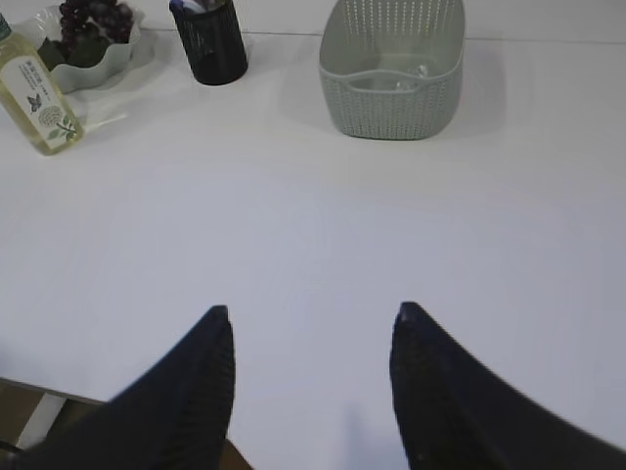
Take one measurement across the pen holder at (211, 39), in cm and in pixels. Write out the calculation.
Actual size ≈ 7.7 cm
Opposite edges: (184, 47), (240, 33)
Apparent size = √((240 - 184)² + (47 - 33)²) = 58 px
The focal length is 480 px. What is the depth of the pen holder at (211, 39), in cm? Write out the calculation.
Distance from the camera = focal length × actual size / apparent size = 480 × 7.7 / 58 = 63.7 cm
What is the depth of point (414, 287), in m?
0.429
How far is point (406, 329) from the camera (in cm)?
10.4
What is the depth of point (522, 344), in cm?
38.5
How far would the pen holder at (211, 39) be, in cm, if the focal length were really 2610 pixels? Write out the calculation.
Distance from the camera = focal length × actual size / apparent size = 2610 × 7.7 / 58 = 346.5 cm
